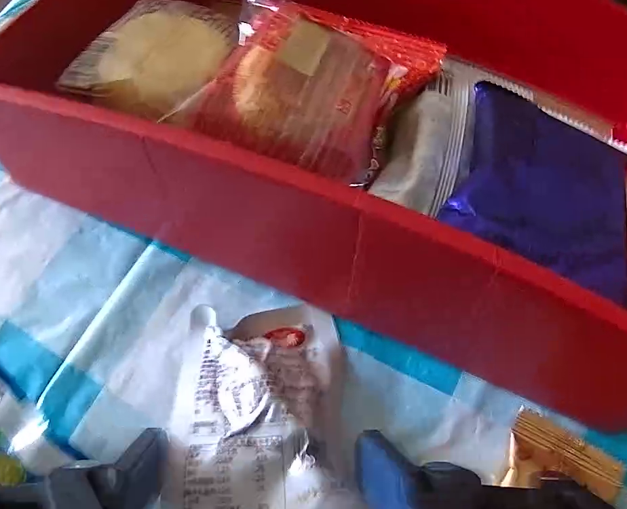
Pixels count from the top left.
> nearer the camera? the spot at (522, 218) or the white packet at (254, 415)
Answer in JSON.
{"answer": "white packet at (254, 415)"}
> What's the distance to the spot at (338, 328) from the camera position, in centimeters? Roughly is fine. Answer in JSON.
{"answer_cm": 18}
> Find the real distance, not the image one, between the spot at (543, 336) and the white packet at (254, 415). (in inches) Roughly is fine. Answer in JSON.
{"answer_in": 3}
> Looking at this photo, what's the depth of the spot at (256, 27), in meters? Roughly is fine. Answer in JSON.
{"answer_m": 0.18}
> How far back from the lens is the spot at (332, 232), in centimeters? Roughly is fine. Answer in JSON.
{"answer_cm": 13}
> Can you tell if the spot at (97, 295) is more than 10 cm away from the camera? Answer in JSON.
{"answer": true}
